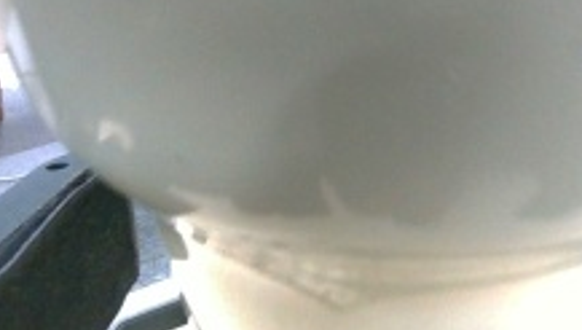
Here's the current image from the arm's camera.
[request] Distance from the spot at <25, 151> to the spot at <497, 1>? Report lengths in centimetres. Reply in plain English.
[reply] About 174.0 cm apart.
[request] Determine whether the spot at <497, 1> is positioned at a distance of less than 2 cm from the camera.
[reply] No.
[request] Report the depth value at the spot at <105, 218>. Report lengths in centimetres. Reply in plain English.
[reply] Roughly 8.6 cm from the viewpoint.
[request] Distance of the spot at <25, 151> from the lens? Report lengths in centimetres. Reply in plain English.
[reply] Close to 163.0 cm.
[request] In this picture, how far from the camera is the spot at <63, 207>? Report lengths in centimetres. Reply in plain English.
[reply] Somewhere near 7.8 cm.
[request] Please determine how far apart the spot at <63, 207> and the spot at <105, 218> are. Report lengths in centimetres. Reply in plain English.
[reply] ~0.9 cm
